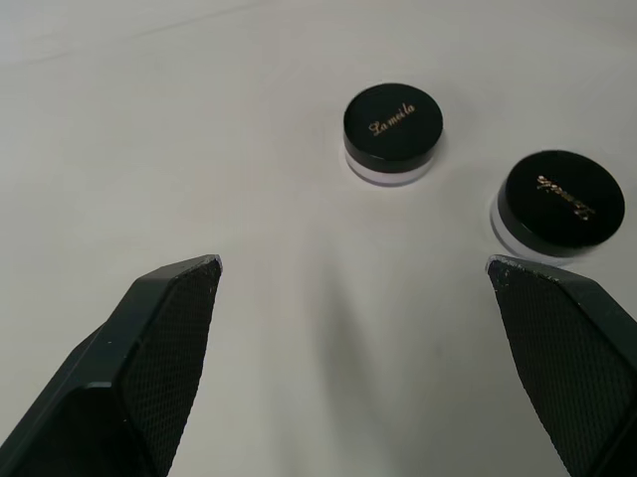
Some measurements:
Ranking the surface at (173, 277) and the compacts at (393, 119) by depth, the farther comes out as the compacts at (393, 119).
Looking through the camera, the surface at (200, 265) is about 86 mm away.
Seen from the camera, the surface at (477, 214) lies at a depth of 196 mm.
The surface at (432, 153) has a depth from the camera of 202 mm.
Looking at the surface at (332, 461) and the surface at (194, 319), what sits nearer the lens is the surface at (194, 319).
